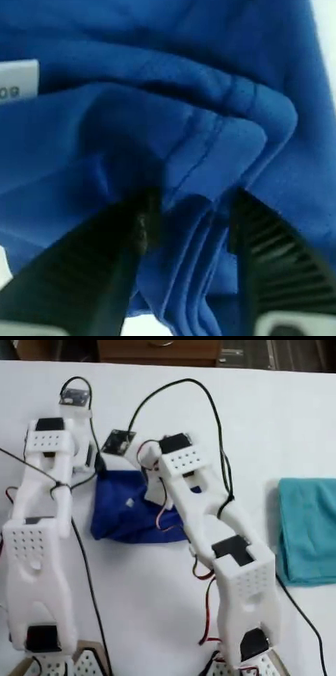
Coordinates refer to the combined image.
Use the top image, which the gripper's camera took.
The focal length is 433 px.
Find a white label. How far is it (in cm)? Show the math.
Pixel: (3, 84)
Endpoints: (2, 62), (6, 101)
Apparent span = sqrt((6 - 2)**2 + (101 - 62)**2) = 39 px
Real span ~ 1.2 cm
Distance from the camera = focal length * real span / apparent span = 433 * 1.2 / 39 = 13.3 cm
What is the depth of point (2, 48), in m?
0.12
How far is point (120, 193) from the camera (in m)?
0.14
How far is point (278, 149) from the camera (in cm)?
14.2
